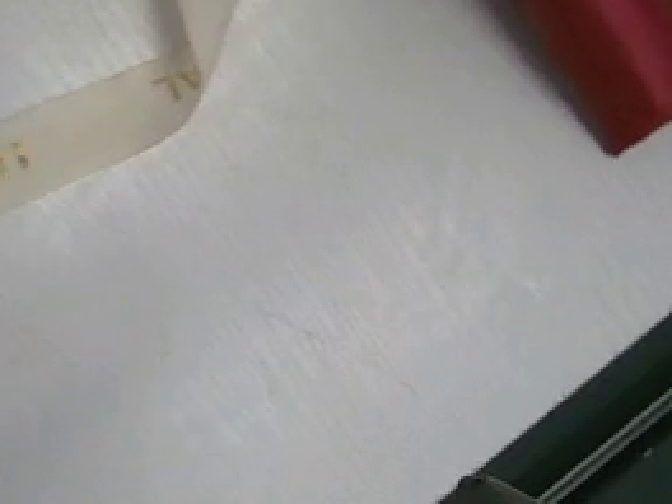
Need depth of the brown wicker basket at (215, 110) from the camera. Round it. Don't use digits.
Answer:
Not in view
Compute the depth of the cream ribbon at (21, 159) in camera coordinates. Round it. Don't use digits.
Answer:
Thirty-one centimetres
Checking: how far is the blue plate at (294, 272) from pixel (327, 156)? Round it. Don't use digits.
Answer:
Can't see any blue plate
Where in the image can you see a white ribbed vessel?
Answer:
Can't see any white ribbed vessel
